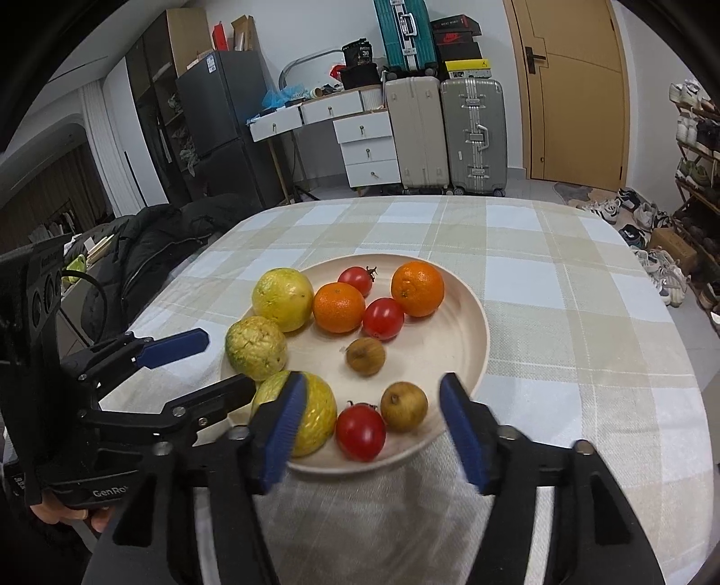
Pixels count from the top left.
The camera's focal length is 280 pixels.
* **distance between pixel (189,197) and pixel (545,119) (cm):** 344
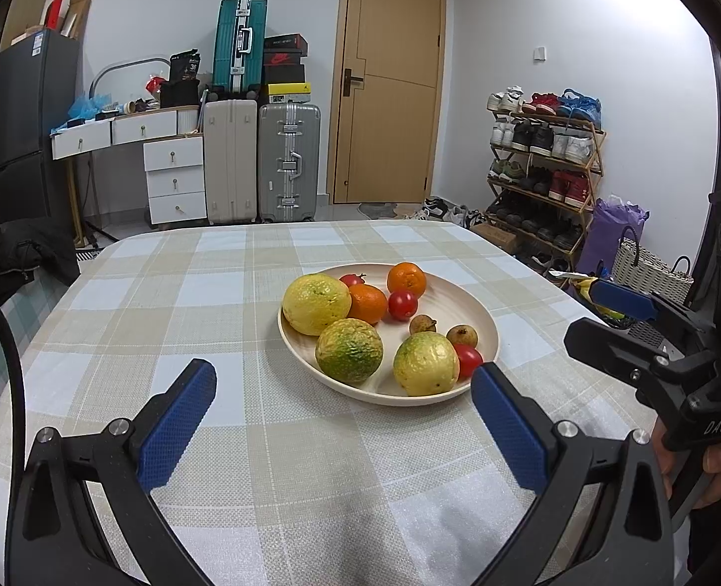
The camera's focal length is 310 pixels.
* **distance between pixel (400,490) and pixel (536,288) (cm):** 37
